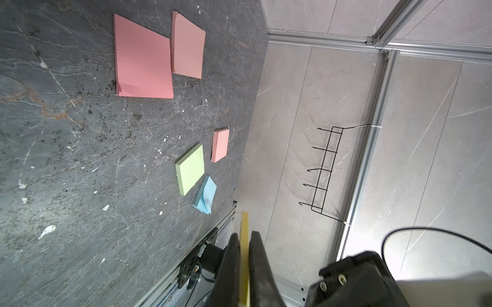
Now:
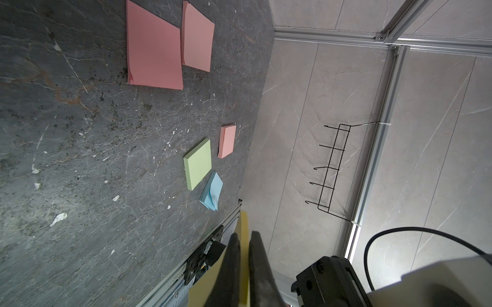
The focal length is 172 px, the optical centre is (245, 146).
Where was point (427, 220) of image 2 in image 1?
[416, 220]
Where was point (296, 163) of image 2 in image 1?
[290, 165]
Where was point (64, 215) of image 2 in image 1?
[53, 227]
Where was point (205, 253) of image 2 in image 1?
[199, 256]
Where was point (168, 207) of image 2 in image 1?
[160, 213]
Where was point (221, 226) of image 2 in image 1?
[216, 228]
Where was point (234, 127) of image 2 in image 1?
[227, 131]
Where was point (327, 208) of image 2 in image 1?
[321, 209]
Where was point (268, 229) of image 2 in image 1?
[263, 230]
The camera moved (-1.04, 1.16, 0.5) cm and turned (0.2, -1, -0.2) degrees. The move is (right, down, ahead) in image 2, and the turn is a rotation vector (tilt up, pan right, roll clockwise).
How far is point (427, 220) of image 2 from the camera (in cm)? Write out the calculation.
Match in image 1: (416, 220)
Lens distortion: small
Without the rotation = (416, 220) rotated by (-0.2, 1, 0.2) degrees = (422, 223)
Shift in x = 422 - 427 = -5 px, too small to triangulate
Depth by eye ≈ 61.3 cm
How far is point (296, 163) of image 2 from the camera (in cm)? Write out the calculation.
Match in image 1: (290, 165)
Lens distortion: small
Without the rotation = (290, 165) rotated by (-0.2, 1, 0.2) degrees = (293, 166)
Shift in x = 293 - 296 = -3 px, too small to triangulate
Depth by eye ≈ 75.3 cm
